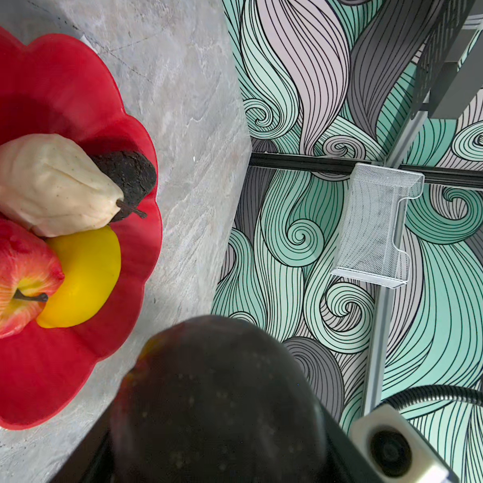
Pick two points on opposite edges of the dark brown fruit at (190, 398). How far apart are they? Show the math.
Actual span ~ 5.0 cm
Opposite edges: (114, 399), (316, 398)
Span in pixels = sqrt((316 - 114)**2 + (399 - 398)**2) = 202 px
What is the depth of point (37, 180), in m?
0.161
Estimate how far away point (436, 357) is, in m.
0.616
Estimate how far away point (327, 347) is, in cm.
68.4
